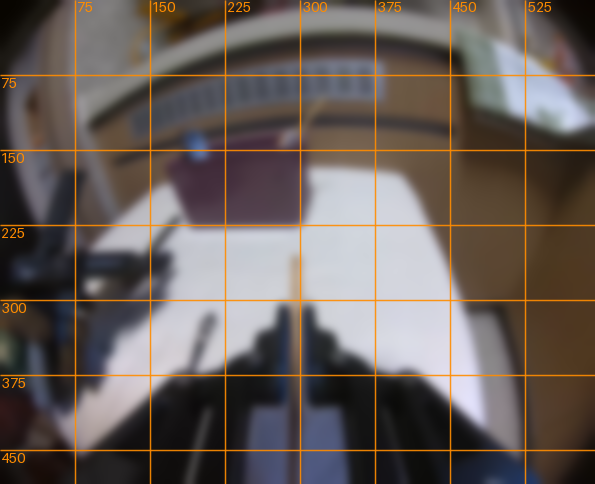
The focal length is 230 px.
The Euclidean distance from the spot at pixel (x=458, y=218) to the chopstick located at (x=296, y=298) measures 493 millimetres.
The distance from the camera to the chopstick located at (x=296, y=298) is 128 millimetres.
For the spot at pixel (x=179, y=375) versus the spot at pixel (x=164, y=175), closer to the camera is the spot at pixel (x=179, y=375).
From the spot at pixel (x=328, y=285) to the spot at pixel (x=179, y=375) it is 164 millimetres.
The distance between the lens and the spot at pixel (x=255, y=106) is 372 millimetres.
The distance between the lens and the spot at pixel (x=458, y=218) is 430 millimetres.
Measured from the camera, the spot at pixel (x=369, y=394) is 57 millimetres away.
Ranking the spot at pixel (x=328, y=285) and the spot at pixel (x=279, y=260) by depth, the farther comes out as the spot at pixel (x=279, y=260).
